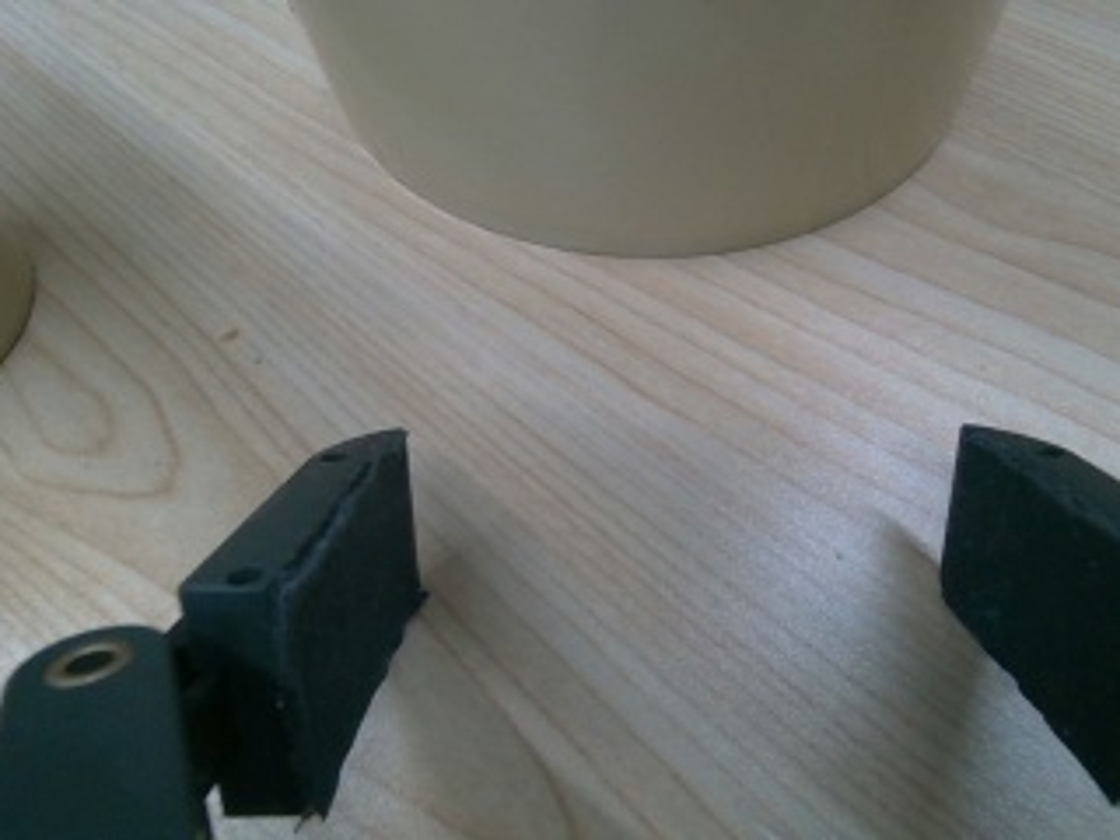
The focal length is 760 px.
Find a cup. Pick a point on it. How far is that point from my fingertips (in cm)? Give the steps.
Where the fingertips would meet: pixel (675, 463), depth ≈ 11.2 cm
Cup: pixel (614, 127), depth ≈ 11.0 cm
Ahead = object depth − fingertip depth = 11.0 − 11.2 = -0.2 cm
Right of the fingertips ≈ -0.9 cm
Down from the fingertips ≈ -4.9 cm
Total distance = √(ahead² + right² + down²) = √((-0.2)² + (-0.9)² + (-4.9)²) = 5.0 cm
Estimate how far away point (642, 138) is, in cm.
11.1
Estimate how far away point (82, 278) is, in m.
0.131
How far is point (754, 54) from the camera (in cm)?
10.1
